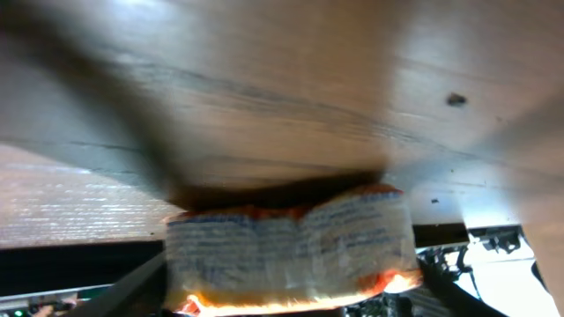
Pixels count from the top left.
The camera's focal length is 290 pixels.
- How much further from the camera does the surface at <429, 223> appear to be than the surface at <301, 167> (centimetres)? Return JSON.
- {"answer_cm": 18.7}
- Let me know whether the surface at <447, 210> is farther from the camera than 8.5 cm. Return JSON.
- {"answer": true}
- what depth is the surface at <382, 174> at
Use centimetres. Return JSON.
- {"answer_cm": 7.6}
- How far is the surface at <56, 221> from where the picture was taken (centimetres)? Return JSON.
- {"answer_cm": 8.6}
